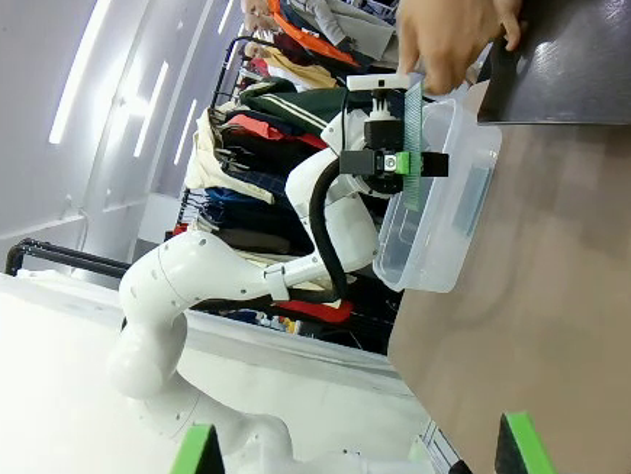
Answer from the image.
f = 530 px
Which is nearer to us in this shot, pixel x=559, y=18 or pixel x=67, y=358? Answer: Pixel x=559, y=18
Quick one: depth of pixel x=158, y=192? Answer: 5.12m
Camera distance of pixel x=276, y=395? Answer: 1.92m
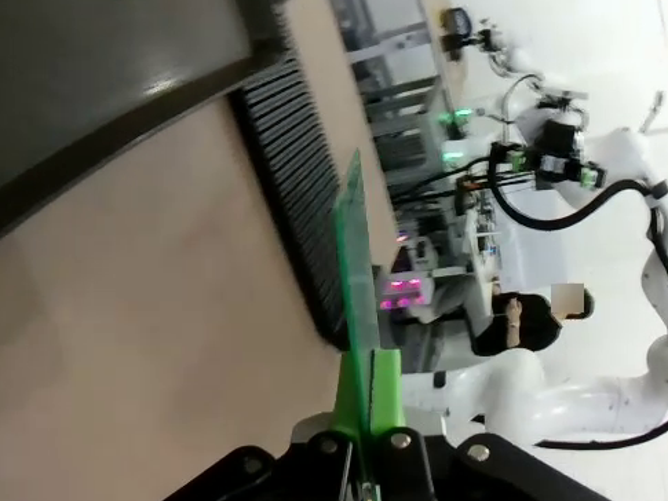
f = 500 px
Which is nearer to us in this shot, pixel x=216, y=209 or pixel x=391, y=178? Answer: Pixel x=216, y=209
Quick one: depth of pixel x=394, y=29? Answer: 3.60m
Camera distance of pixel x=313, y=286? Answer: 0.61m
